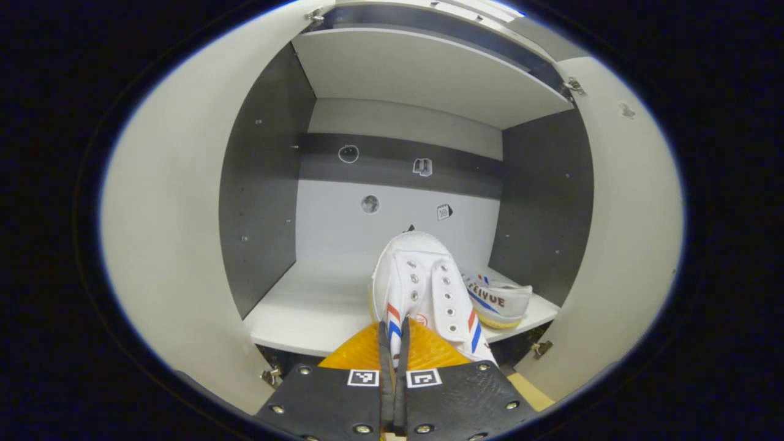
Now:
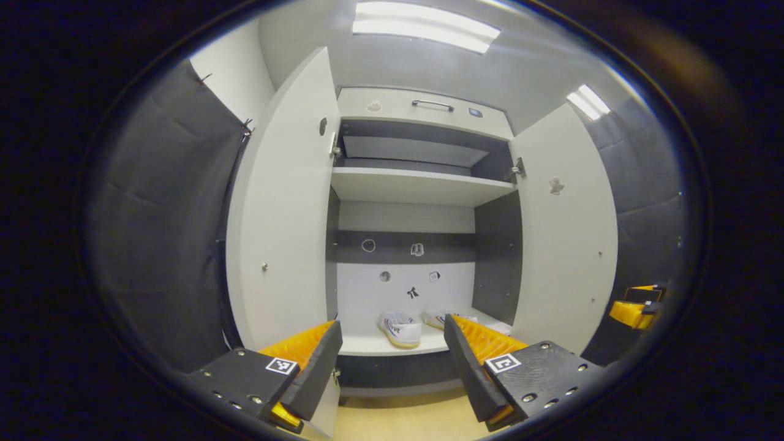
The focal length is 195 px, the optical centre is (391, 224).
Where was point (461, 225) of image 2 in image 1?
[485, 147]
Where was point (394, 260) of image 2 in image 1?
[387, 180]
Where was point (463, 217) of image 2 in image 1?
[487, 138]
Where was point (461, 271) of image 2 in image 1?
[480, 210]
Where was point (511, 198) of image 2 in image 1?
[563, 118]
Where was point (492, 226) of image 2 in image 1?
[533, 152]
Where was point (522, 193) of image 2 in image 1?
[585, 112]
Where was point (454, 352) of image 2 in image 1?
on the gripper
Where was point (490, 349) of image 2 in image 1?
on the gripper
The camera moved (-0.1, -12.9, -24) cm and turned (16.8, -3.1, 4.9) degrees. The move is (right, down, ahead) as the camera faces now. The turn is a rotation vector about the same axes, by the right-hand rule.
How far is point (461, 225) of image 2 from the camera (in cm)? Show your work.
Match in image 1: (485, 147)
Lens distortion: too large to triangulate
Depth by eye: about 74.3 cm
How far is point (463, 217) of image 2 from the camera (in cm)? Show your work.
Match in image 1: (487, 138)
Lens distortion: too large to triangulate
Depth by eye: about 75.0 cm
